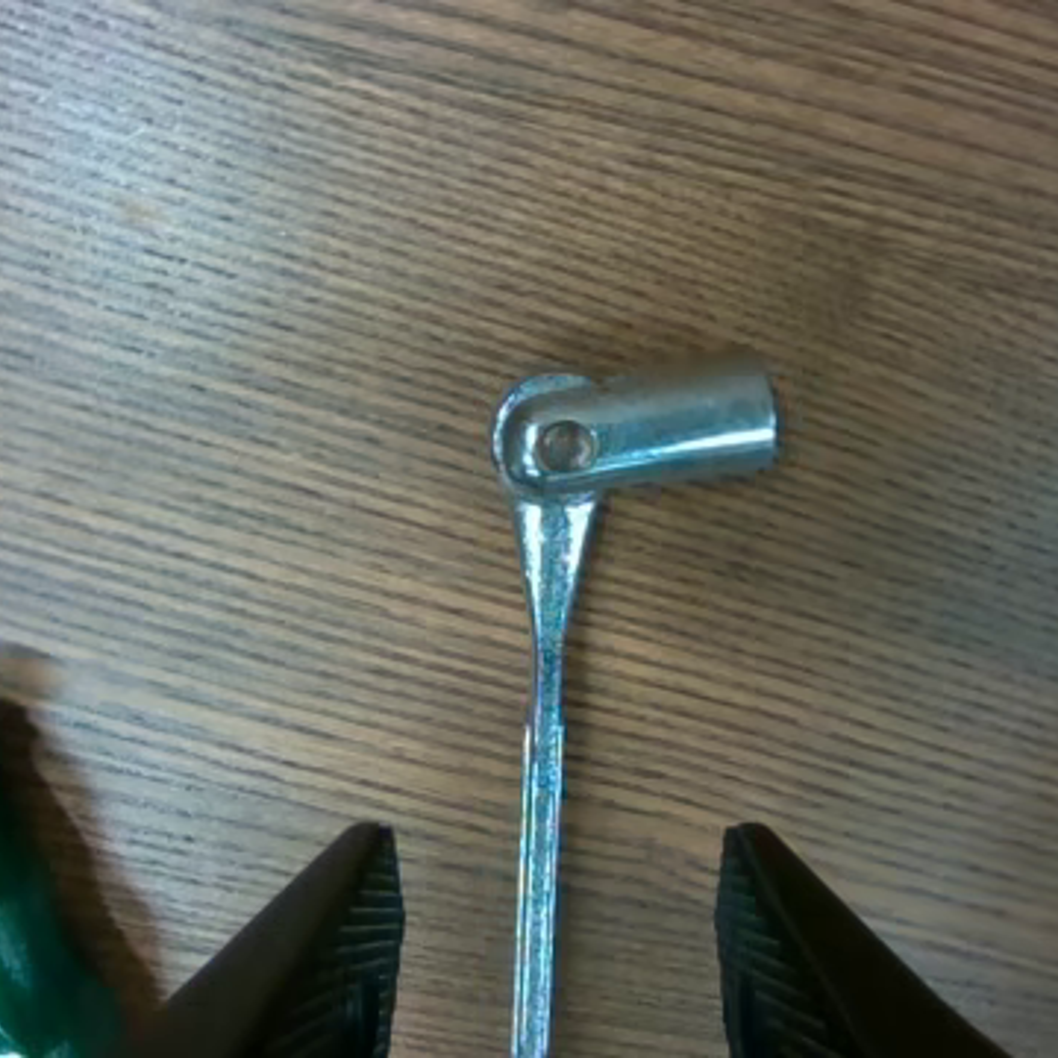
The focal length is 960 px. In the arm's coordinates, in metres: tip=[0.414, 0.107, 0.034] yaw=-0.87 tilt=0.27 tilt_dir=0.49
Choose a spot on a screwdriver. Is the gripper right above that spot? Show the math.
Screwdriver: pixel (27, 1000)
Where the gripper would land: (546, 698)
Error right in the image ≈ -0.072 m
Error up in the image ≈ -0.037 m
Image right, in the arm's axes = (cos(yaw), sin(yaw)) = (cos(-0.87), sin(-0.87)) = (0.645, -0.764)
Image up, in the arm's axes = (-sin(yaw), cos(yaw)) = (0.764, 0.645)
Move = error right × image right + error up × image up = -0.072 × (0.645, -0.764) + (-0.037) × (0.764, 0.645) = (-0.075, 0.031) m
New position = tip + move = (0.414, 0.107) + (-0.075, 0.031) = (0.339, 0.138) m
Distance to move = √((-0.075)² + 0.031²) = 0.081 m
Lined up (within 0.02 m)? 0.081 ≥ 0.02, so no
